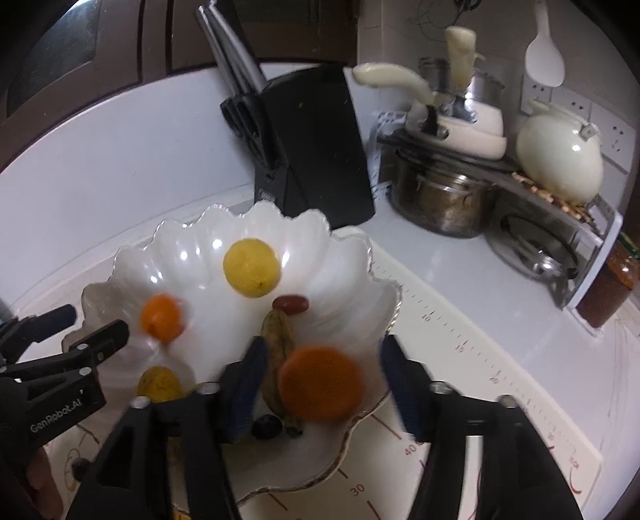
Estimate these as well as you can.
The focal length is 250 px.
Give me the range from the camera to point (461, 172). approx. 11.2 inches
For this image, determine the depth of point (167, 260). approx. 9.5 inches
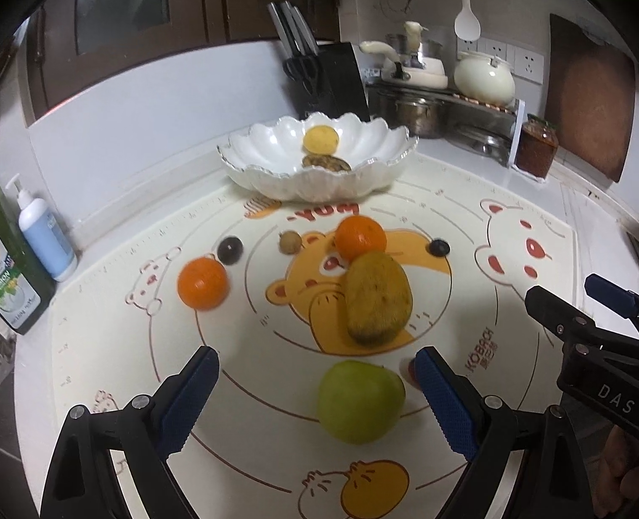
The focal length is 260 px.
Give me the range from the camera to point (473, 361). approx. 6.2 inches
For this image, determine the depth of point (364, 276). approx. 7.1 inches
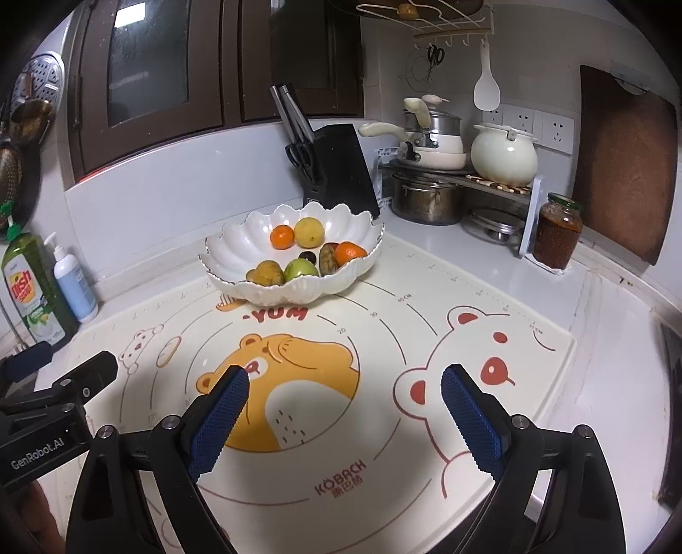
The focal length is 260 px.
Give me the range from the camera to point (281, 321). approx. 13.0 inches
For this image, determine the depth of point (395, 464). approx. 7.0 inches
